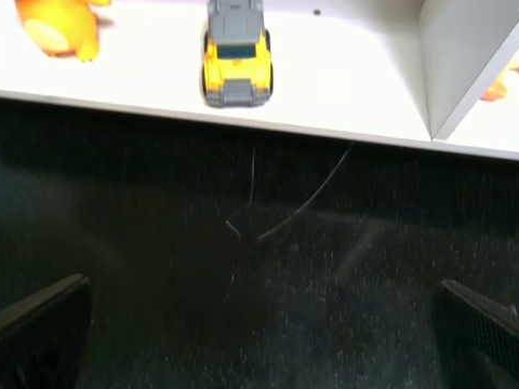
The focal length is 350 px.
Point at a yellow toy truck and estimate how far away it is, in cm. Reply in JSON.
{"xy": [237, 69], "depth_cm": 28.7}
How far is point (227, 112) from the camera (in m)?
0.322
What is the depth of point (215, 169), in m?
0.403
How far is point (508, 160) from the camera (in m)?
0.396
